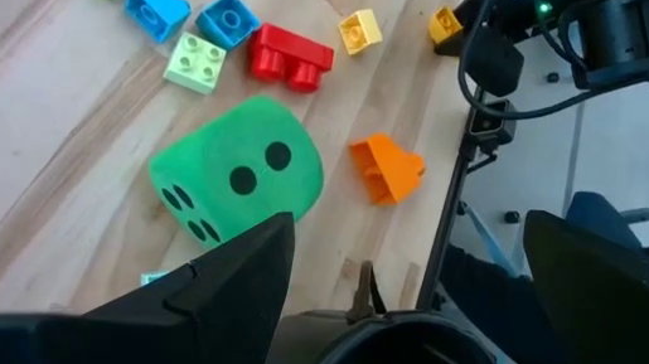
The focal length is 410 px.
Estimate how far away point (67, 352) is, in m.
0.04
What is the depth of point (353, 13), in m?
0.41
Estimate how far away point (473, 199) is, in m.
1.75
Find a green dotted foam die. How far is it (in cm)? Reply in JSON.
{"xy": [237, 175], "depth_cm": 23.0}
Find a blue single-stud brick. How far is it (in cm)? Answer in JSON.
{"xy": [159, 9], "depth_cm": 26.3}
